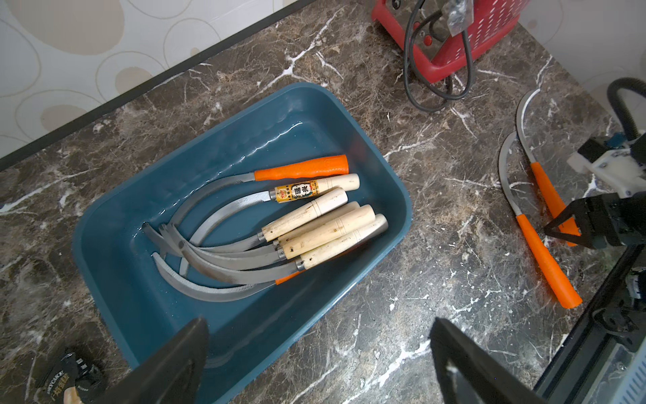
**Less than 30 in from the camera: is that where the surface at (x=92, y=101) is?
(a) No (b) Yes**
b

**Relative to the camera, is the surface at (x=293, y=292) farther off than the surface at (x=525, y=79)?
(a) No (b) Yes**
a

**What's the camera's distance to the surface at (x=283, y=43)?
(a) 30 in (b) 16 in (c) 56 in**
b

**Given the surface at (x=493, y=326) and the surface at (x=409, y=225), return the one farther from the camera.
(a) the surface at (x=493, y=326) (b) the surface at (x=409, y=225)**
a

